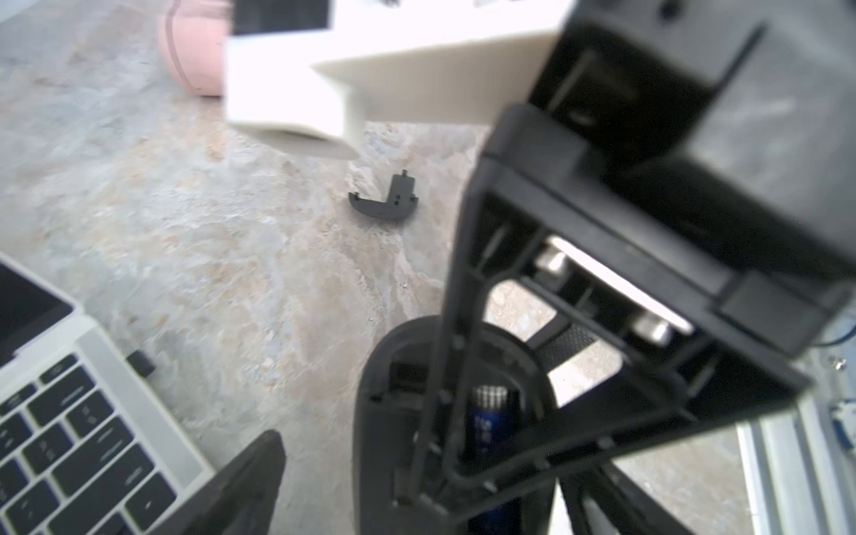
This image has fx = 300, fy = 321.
the laptop at (102, 465) in-plane end effector correction ... left: 15.7 cm; down: 5.8 cm
the laptop at (102, 465) forward offset from the jaw tips along the tool axis ... 2.9 cm
